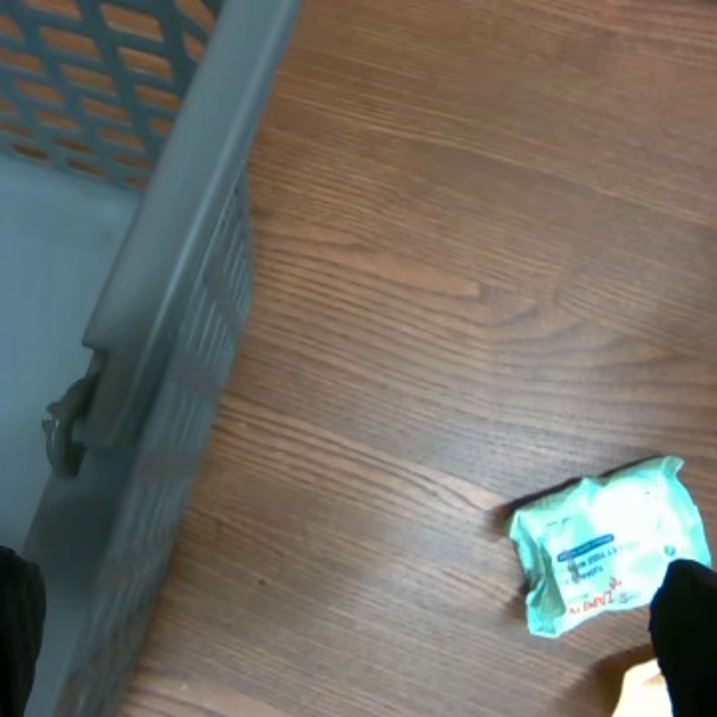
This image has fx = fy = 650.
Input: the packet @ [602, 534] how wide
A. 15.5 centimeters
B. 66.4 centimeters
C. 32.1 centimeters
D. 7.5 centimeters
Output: D
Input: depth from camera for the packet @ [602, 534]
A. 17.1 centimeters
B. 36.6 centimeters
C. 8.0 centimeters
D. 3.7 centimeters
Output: B
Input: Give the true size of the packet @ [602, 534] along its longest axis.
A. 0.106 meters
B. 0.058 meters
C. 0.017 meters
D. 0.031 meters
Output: A
